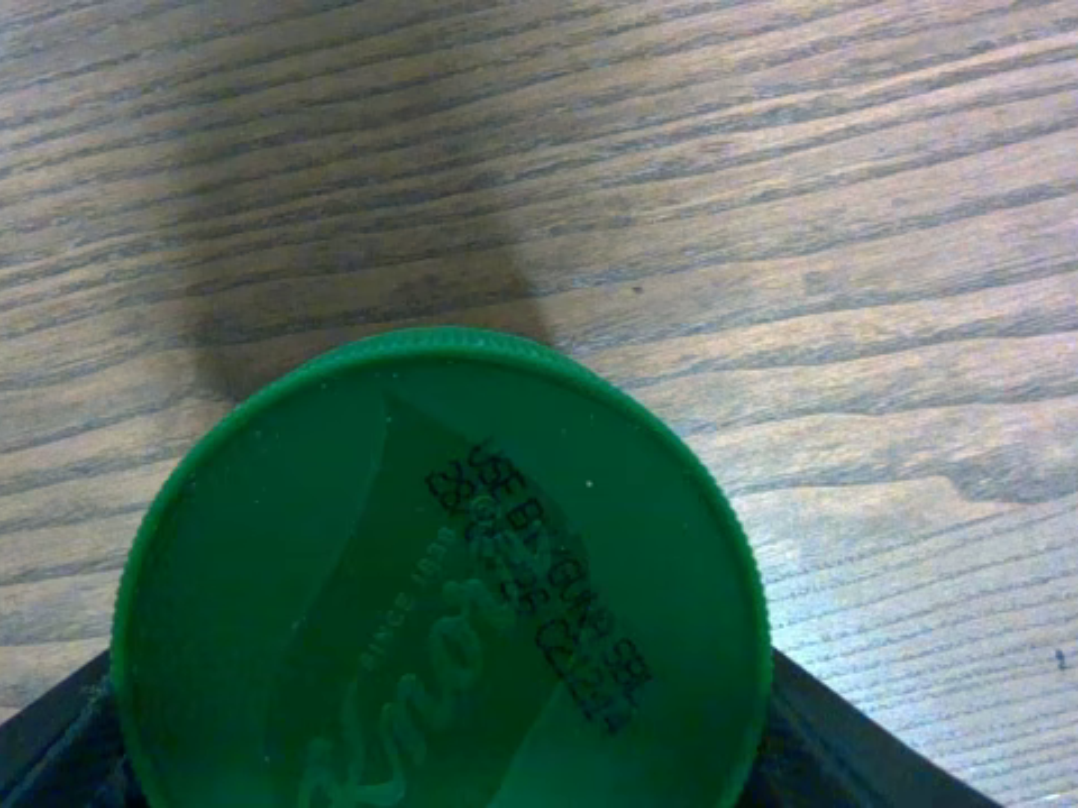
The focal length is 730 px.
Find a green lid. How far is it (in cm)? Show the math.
Pixel: (441, 586)
Edges: (126, 567), (753, 567)
Span in the image = 753 - 126 = 627 px
Real span: about 5.7 cm
Distance from the camera = focal length * real span / span in the image = 730 * 5.7 / 627 = 6.6 cm
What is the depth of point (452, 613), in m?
0.069
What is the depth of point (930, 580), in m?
0.131
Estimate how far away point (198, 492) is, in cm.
6.6
